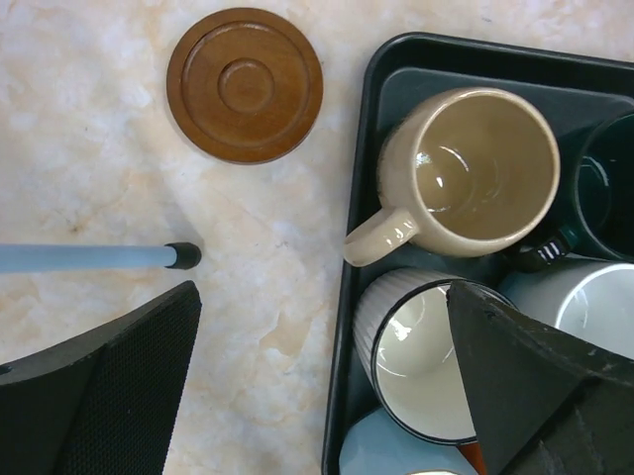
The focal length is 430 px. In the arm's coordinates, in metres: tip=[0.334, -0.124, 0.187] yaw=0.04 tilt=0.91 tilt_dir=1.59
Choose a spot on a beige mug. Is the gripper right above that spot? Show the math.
Beige mug: at (469, 165)
Where the gripper would land: (314, 272)
Offset right in the image ≈ 0.107 m
Offset up in the image ≈ 0.076 m
Image right, in the arm's axes = (cos(yaw), sin(yaw)) = (cos(0.04), sin(0.04)) = (0.999, 0.040)
Image up, in the arm's axes = (-sin(yaw), cos(yaw)) = (-0.040, 0.999)
Move = offset right × image right + offset up × image up = 0.107 × (0.999, 0.040) + 0.076 × (-0.040, 0.999) = (0.104, 0.080) m
Goal = tip + move = (0.334, -0.124) + (0.104, 0.080) = (0.438, -0.044) m
Distance to move = √(0.104² + 0.080²) = 0.131 m
Lined up (within 0.02 m)? 0.131 ≥ 0.02, so no
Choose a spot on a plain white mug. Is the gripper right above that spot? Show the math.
Plain white mug: at (614, 304)
Where the gripper would land: (314, 272)
Offset right in the image ≈ 0.198 m
Offset up in the image ≈ -0.019 m
Image right, in the arm's axes = (cos(yaw), sin(yaw)) = (cos(0.04), sin(0.04)) = (0.999, 0.040)
Image up, in the arm's axes = (-sin(yaw), cos(yaw)) = (-0.040, 0.999)
Move = offset right × image right + offset up × image up = 0.198 × (0.999, 0.040) + (-0.019) × (-0.040, 0.999) = (0.199, -0.011) m
Goal = tip + move = (0.334, -0.124) + (0.199, -0.011) = (0.533, -0.135) m
Distance to move = √(0.199² + (-0.011)²) = 0.199 m
Lined up (within 0.02 m)? 0.199 ≥ 0.02, so no
